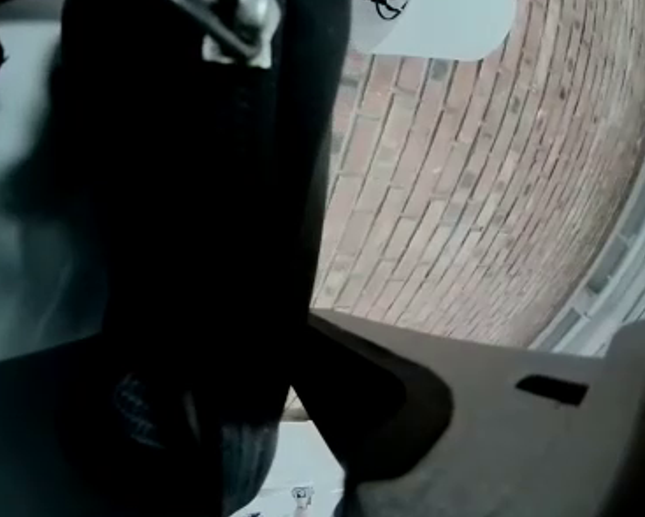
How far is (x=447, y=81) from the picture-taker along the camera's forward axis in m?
0.433

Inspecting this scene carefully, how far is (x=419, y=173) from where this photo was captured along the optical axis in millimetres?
545

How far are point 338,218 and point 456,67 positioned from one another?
385mm

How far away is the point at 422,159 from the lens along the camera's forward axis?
1.725 ft

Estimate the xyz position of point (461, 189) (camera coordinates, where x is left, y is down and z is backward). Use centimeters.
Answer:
(-32.9, -14.5, -60.1)

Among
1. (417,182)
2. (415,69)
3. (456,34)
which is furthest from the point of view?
(417,182)

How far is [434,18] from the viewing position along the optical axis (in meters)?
0.211

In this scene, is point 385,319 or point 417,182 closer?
point 417,182

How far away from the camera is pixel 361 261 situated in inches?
26.07

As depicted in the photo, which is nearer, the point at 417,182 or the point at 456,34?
the point at 456,34

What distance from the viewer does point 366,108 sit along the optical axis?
429mm

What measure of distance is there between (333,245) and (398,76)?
1.213 ft

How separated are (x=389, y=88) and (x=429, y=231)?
0.358 m

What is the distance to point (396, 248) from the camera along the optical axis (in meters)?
0.665

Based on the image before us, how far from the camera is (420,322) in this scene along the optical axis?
0.910 metres

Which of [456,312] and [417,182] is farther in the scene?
[456,312]

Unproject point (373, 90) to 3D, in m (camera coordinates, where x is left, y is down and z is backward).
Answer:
(-0.103, -0.285, -0.412)

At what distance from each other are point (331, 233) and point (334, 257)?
0.072 m

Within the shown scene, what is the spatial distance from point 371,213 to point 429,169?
6.10 inches

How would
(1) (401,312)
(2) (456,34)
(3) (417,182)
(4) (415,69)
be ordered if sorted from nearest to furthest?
(2) (456,34)
(4) (415,69)
(3) (417,182)
(1) (401,312)

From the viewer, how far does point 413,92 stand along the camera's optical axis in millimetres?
431

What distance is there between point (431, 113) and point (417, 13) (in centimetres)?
29.3

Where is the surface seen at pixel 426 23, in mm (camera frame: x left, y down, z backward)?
(-129, -237, -216)
